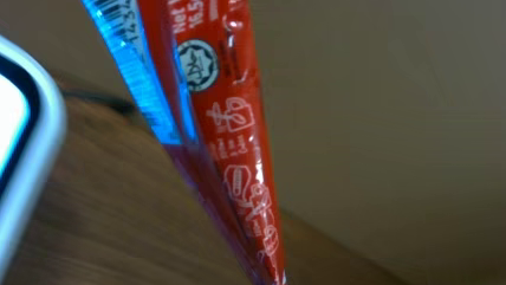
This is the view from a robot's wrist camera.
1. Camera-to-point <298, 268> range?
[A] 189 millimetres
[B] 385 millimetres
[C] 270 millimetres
[B] 385 millimetres
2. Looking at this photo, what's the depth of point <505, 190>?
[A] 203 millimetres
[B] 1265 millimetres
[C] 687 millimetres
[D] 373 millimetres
[D] 373 millimetres
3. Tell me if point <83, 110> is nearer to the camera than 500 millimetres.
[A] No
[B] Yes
[B] Yes
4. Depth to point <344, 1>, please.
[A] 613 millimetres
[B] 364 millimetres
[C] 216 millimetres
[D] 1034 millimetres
[C] 216 millimetres
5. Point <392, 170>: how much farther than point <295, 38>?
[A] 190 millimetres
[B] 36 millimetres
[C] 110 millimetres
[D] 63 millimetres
[C] 110 millimetres
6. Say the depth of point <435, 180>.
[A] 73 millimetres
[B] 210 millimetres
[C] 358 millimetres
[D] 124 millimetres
[C] 358 millimetres
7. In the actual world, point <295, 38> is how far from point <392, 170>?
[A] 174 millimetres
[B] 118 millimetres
[A] 174 millimetres
